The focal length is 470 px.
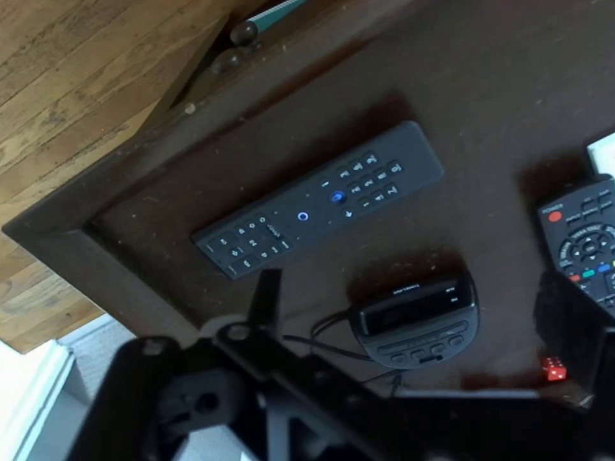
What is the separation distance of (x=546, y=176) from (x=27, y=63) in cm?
98.4

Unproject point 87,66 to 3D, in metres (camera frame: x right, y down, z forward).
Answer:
(-0.434, -0.323, 0.943)

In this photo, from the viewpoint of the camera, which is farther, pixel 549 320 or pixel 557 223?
pixel 557 223

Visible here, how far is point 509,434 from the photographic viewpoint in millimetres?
84

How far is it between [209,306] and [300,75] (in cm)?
20.5

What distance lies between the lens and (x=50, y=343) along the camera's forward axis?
1.478 meters

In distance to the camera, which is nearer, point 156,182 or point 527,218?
point 156,182

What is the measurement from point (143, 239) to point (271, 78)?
0.513ft

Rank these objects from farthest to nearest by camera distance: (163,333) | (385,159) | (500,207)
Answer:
(163,333) → (500,207) → (385,159)

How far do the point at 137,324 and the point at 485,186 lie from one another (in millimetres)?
283

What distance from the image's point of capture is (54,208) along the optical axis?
12.24 inches

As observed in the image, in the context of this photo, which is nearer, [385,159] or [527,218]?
[385,159]

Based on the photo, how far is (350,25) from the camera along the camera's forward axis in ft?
0.810

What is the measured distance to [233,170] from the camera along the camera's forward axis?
311mm

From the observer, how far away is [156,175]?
31.3 cm

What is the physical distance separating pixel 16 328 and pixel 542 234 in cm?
157.2

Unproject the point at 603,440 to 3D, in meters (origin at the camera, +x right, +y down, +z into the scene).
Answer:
(0.046, 0.033, 0.072)

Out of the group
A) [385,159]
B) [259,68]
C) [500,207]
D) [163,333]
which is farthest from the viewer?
[163,333]

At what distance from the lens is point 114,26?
0.896m

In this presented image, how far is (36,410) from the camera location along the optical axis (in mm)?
1374

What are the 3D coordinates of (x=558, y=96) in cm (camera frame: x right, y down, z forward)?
(15.6, -8.3, 28.7)

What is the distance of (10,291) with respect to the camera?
135.1 centimetres

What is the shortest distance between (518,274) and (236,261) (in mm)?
223
